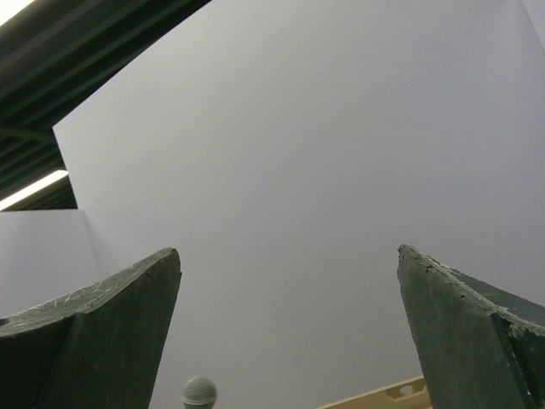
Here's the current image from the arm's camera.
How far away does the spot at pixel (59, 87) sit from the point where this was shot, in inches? 91.0
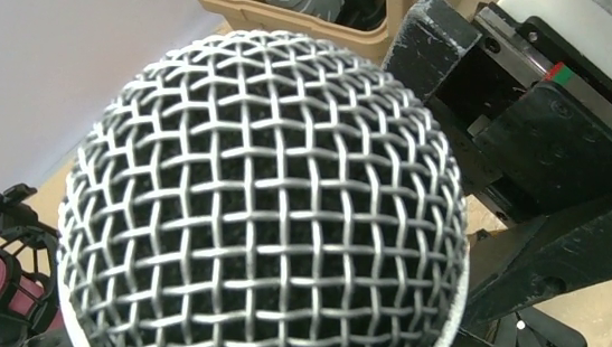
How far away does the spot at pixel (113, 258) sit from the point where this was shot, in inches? 2.4
